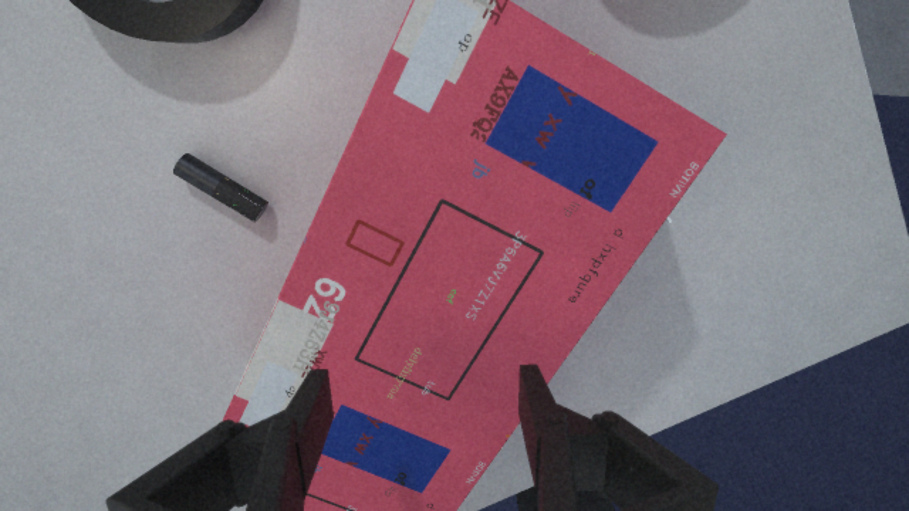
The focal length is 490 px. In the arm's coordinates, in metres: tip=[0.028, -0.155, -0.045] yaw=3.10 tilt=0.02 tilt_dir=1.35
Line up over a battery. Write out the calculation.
Battery: pixel (220, 188)
Going straight down, the gripper lands at: (430, 322)
Gap right in the image: about -0.119 m
Gap up in the image: about 0.041 m
Image right, in the arm's axes = (cos(yaw), sin(yaw)) = (cos(3.10), sin(3.10)) = (-0.999, 0.042)
Image up, in the arm's axes = (-sin(yaw), cos(yaw)) = (-0.042, -0.999)
Move = gap right * image right + gap up * image up = -0.119 * (-0.999, 0.042) + 0.041 * (-0.042, -0.999) = (0.117, -0.046) m
Goal = tip + move = (0.028, -0.155) + (0.117, -0.046) = (0.145, -0.201) m
Distance to move = sqrt(0.117^2 + (-0.046)^2) = 0.126 m
Already lined up (within 0.02 m)? 0.126 >= 0.02, so no
